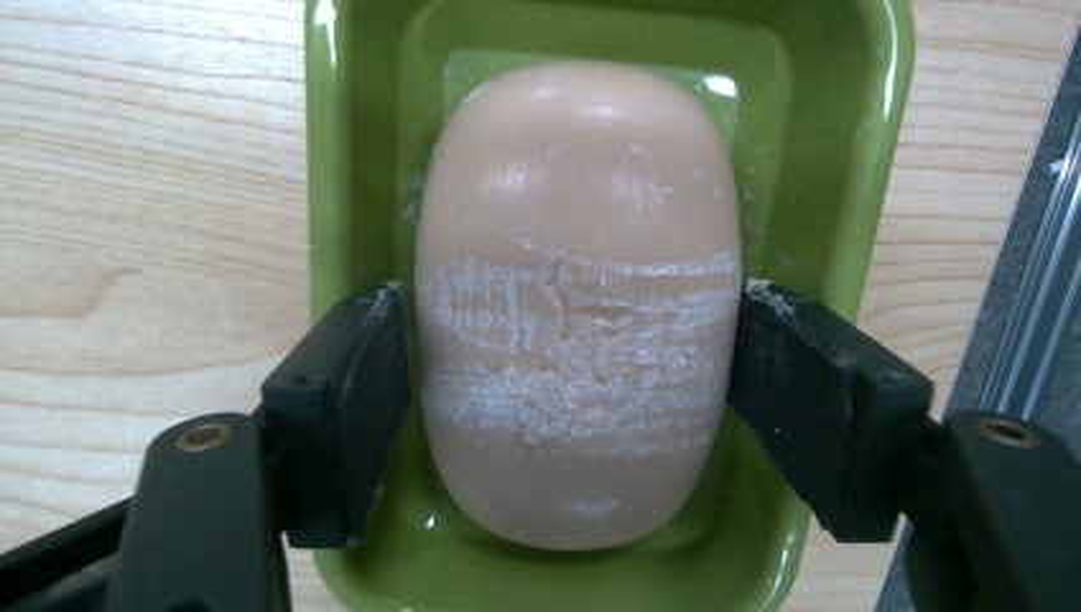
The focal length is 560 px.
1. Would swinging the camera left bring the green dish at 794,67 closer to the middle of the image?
No
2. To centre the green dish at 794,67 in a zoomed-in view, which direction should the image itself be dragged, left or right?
Left
